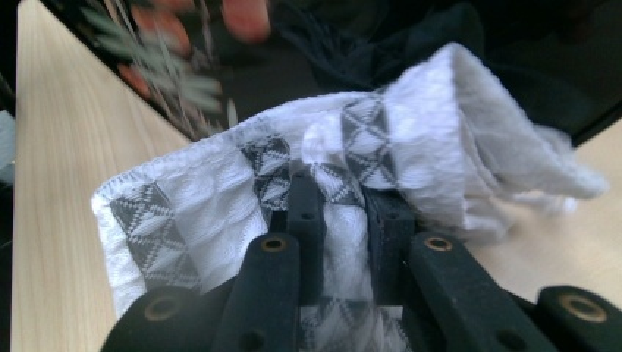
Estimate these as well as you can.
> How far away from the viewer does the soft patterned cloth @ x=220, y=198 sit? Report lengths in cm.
Approx. 9.2 cm
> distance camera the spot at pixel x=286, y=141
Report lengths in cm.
Approx. 9.3 cm
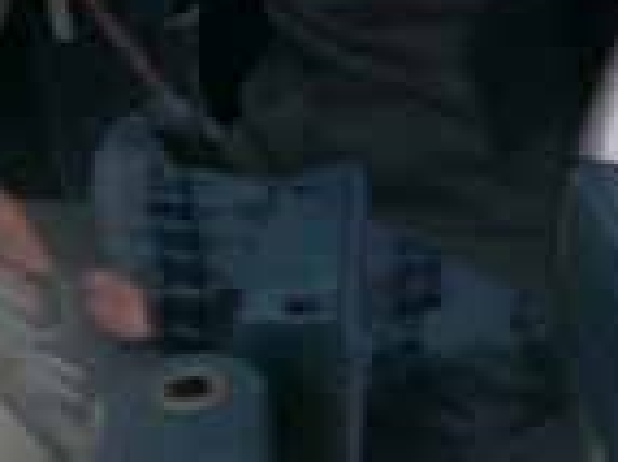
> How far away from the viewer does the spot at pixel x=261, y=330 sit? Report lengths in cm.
Approx. 7.6 cm
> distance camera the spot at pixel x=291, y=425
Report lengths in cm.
Approx. 7.7 cm
